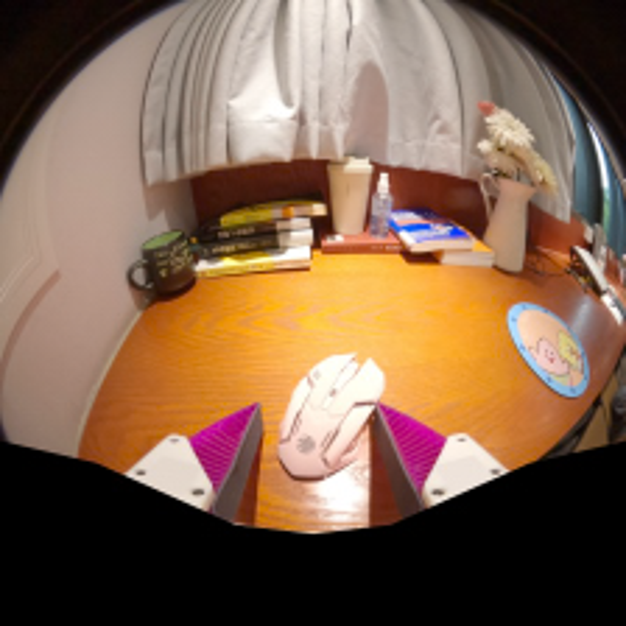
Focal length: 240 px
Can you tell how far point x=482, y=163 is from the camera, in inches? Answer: Point x=482, y=163 sits about 15.3 inches away.
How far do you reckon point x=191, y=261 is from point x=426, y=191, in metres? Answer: Approximately 0.577 metres.
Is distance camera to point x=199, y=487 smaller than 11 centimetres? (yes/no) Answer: Yes.
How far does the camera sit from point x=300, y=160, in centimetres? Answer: Estimated at 49.6 centimetres.
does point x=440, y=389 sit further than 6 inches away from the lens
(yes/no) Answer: Yes.
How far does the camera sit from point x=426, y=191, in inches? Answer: I'd estimate 21.1 inches.
